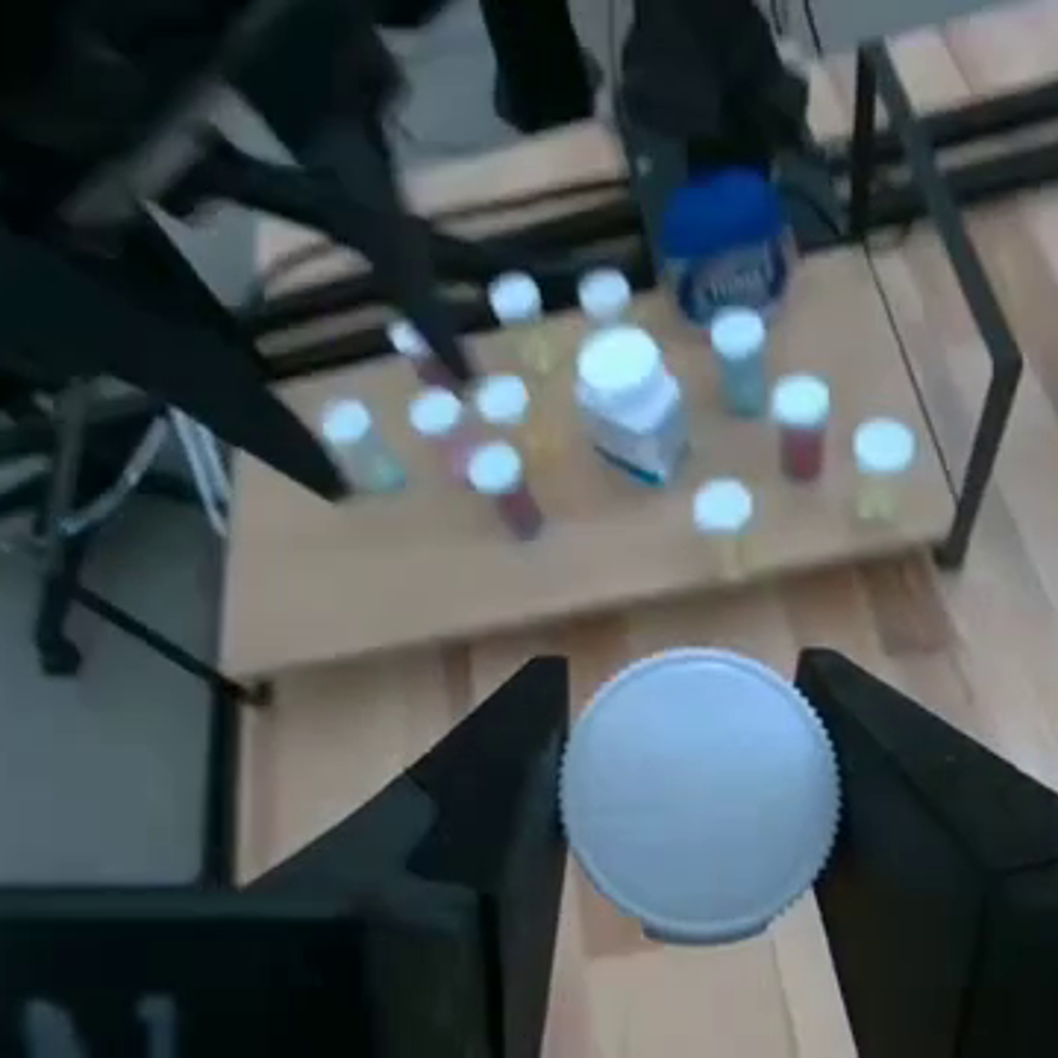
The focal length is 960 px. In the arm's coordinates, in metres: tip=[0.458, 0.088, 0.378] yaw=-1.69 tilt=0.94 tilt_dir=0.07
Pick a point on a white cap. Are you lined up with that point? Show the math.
White cap: pixel (697, 783)
Spot straight below the gripper: (675, 698)
Offset right in the image ≈ 0.004 m
Offset up in the image ≈ -0.015 m
Image right, in the arm's axes = (cos(yaw), sin(yaw)) = (cos(-1.69), sin(-1.69)) = (-0.119, -0.993)
Image up, in the arm's axes = (-sin(yaw), cos(yaw)) = (0.993, -0.119)
Move = offset right × image right + offset up × image up = 0.004 × (-0.119, -0.993) + (-0.015) × (0.993, -0.119) = (-0.015, -0.002) m
Goal = tip + move = (0.458, 0.088) + (-0.015, -0.002) = (0.443, 0.086) m
Distance to move = √((-0.015)² + (-0.002)²) = 0.015 m
Lined up (within 0.02 m)? 0.015 < 0.02, so yes
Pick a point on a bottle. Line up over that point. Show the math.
Bottle: pixel (633, 415)
Spot straight below the gripper: (675, 698)
Offset right in the image ≈ -0.050 m
Offset up in the image ≈ 0.253 m
Image right, in the arm's axes = (cos(yaw), sin(yaw)) = (cos(-1.69), sin(-1.69)) = (-0.119, -0.993)
Image up, in the arm's axes = (-sin(yaw), cos(yaw)) = (0.993, -0.119)
Move = offset right × image right + offset up × image up = -0.050 × (-0.119, -0.993) + 0.253 × (0.993, -0.119) = (0.257, 0.020) m
Goal = tip + move = (0.458, 0.088) + (0.257, 0.020) = (0.715, 0.108) m
Distance to move = √(0.257² + 0.020²) = 0.258 m
Lined up to begin with (within 0.02 m)? 0.258 ≥ 0.02, so no
